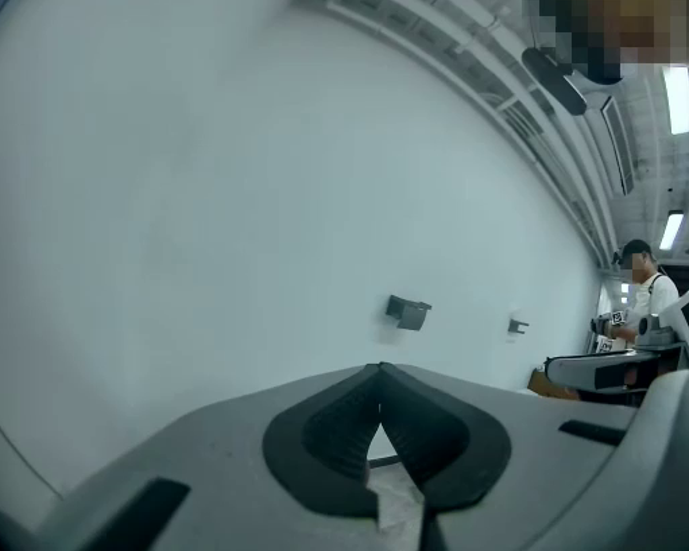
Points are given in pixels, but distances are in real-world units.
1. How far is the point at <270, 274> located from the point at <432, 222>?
As the crow flies, the point at <270, 274> to the point at <432, 222> is 0.80 m.
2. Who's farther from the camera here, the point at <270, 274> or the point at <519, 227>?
Of the point at <270, 274> and the point at <519, 227>, the one sitting further away is the point at <519, 227>.
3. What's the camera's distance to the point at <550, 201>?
Relative to the camera, the point at <550, 201> sits at a depth of 1.40 m.
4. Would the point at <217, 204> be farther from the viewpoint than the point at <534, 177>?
no
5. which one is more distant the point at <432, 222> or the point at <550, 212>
Of the pair the point at <432, 222> and the point at <550, 212>, the one farther out is the point at <550, 212>.
